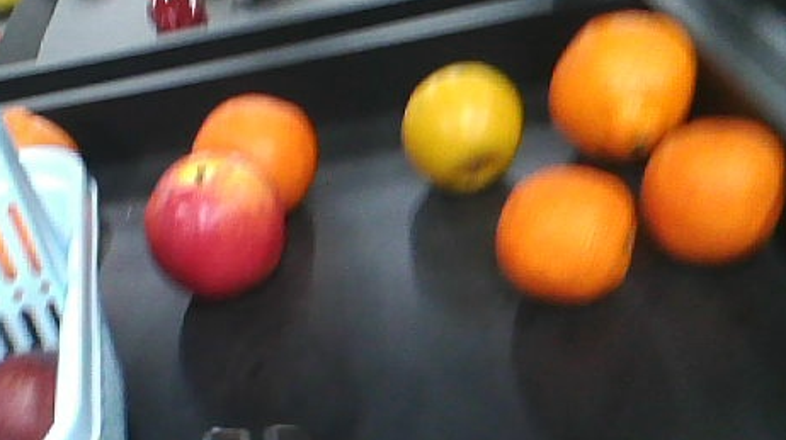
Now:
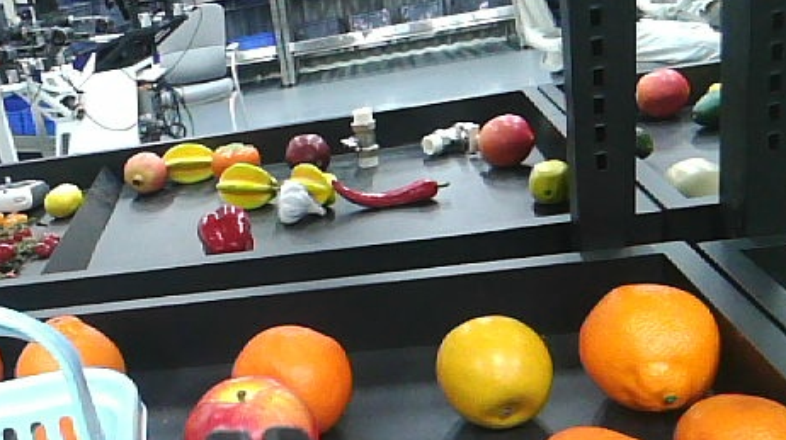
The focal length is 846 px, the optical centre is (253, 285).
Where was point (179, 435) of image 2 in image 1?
[141, 224]
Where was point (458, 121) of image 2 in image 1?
out of view
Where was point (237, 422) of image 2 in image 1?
[198, 200]
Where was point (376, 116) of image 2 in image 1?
out of view
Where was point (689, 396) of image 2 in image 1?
[662, 133]
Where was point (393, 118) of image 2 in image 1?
out of view
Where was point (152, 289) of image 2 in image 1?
[102, 77]
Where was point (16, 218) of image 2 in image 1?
out of view
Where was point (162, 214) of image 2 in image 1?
out of view
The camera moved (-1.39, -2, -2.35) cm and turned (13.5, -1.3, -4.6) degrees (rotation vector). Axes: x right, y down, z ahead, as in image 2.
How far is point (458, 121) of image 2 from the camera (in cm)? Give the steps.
In image 1: out of view, so can't triangulate
Depth by eye: about 148.5 cm
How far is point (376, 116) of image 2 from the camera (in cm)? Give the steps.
In image 1: out of view, so can't triangulate
Depth by eye: about 150.5 cm
